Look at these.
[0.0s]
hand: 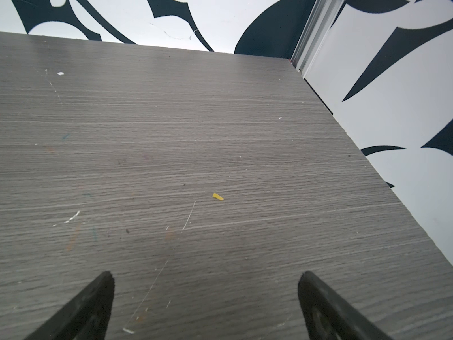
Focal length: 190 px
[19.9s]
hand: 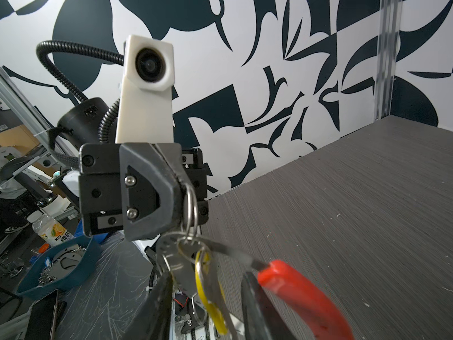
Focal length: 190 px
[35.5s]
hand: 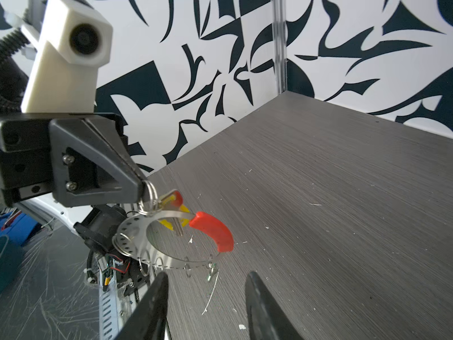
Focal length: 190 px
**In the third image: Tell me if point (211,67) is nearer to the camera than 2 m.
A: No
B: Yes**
B

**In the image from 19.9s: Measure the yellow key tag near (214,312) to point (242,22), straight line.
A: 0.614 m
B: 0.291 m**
A

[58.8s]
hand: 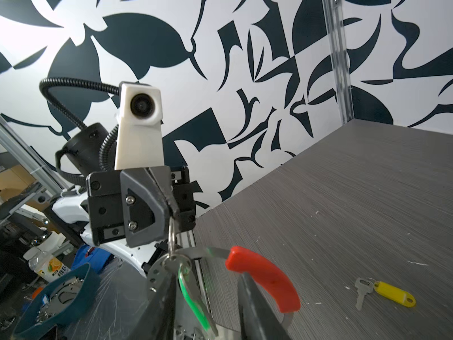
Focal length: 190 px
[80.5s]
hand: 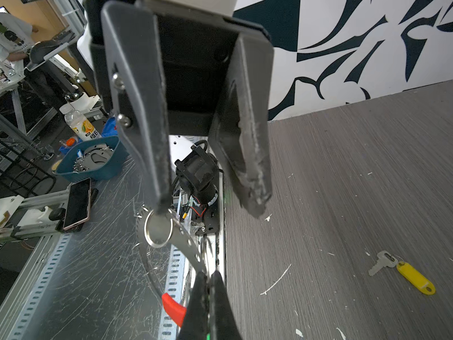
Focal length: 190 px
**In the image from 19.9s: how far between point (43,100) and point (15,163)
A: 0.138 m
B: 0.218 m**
B

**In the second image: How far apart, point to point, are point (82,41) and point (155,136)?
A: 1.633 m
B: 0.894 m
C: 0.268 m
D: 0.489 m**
D

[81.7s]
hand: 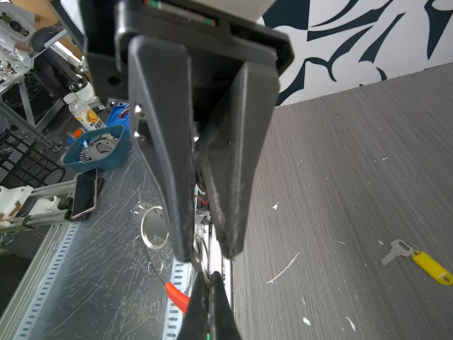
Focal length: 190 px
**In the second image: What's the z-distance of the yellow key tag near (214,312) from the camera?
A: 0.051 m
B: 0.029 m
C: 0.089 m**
C

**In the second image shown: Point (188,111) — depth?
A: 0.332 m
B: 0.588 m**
B

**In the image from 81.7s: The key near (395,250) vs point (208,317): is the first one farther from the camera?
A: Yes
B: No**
A

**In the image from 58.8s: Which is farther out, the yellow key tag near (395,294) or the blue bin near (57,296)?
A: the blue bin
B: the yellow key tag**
A

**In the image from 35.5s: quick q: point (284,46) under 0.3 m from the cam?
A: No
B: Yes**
A

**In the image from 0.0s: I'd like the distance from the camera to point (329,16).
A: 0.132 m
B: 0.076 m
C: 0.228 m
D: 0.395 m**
D

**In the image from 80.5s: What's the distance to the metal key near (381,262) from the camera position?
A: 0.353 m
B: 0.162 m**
A

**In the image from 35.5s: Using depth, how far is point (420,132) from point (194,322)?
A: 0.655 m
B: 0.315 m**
A

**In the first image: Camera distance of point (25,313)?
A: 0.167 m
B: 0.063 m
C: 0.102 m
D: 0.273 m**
C

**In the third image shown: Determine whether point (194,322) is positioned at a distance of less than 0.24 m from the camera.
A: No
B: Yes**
A

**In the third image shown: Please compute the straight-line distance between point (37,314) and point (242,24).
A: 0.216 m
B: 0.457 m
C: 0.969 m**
C

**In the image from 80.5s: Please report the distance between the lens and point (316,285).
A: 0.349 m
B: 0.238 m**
A

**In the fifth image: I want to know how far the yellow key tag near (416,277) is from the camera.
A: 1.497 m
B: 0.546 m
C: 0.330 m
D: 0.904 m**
C

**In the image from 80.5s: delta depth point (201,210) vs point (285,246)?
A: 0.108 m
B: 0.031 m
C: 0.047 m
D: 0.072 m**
D

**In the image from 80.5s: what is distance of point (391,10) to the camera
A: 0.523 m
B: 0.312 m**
A

